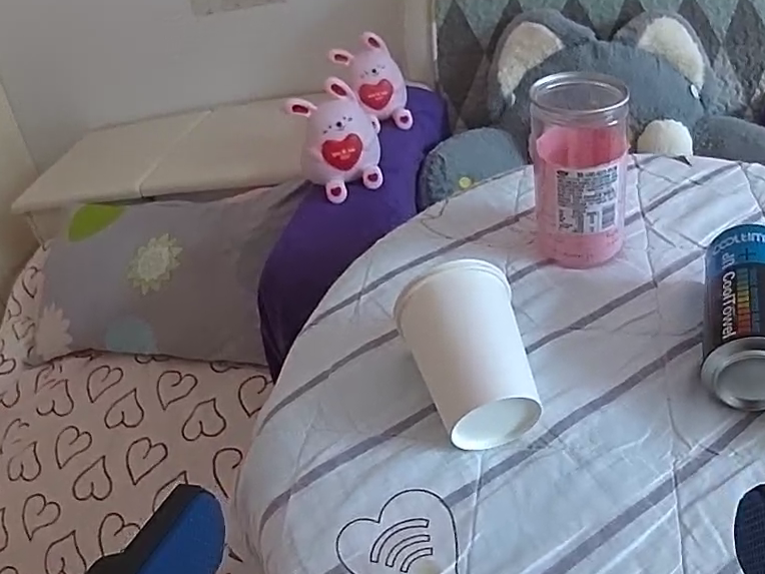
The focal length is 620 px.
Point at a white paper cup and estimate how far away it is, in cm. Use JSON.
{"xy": [470, 355], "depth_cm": 33.4}
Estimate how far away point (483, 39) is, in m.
1.085
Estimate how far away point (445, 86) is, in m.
1.134
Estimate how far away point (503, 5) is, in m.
1.063
